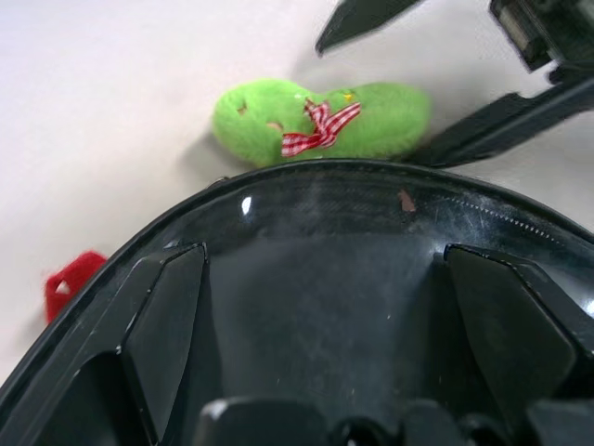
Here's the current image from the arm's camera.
- measured depth of the spot at (406, 195): 11.9 centimeters
- camera-to-spot at (142, 391) distance: 6.0 centimeters
- real distance the spot at (392, 169) to the spot at (274, 266): 5.1 centimeters
- estimated depth of the spot at (503, 23): 13.2 centimeters
- camera range to the spot at (274, 266): 10.8 centimeters
- the spot at (104, 324) camera range: 6.0 centimeters
- 3D dist the spot at (192, 210) to the spot at (104, 324): 5.9 centimeters
- the spot at (503, 23) → the spot at (406, 195) length: 7.6 centimeters
